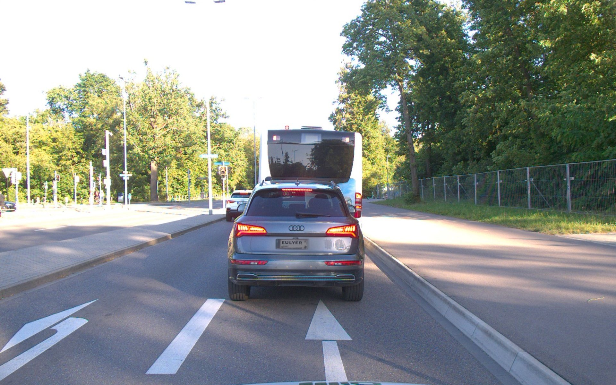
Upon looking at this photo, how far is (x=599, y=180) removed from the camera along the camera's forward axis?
71.6 ft

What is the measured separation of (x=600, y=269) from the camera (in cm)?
830

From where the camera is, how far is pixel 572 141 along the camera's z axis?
804 inches

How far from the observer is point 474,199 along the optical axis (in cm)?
3098

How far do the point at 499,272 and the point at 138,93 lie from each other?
212 ft

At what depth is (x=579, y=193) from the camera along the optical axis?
860 inches

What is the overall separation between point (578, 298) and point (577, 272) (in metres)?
2.00

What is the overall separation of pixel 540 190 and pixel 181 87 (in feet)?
161

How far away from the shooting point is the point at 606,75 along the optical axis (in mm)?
23753

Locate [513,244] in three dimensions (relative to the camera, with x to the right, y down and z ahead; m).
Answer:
(4.64, 1.23, 12.00)

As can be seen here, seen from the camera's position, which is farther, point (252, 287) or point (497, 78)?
point (497, 78)

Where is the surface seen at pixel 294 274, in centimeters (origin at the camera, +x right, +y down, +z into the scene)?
(-23, 101, 643)

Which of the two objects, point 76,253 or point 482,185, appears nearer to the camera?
point 76,253

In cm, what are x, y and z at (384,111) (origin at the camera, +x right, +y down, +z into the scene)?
(614, -641, 4451)

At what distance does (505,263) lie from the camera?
9301 mm

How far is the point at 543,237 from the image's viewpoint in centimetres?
1343

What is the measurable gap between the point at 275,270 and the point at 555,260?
5.77 m

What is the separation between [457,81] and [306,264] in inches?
1273

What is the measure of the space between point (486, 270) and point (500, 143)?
21.1 m

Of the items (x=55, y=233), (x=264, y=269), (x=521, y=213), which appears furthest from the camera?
(x=521, y=213)

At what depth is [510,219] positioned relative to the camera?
60.3 feet

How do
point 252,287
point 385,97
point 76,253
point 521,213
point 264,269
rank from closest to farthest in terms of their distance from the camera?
point 264,269 < point 252,287 < point 76,253 < point 521,213 < point 385,97

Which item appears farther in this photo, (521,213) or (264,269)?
(521,213)
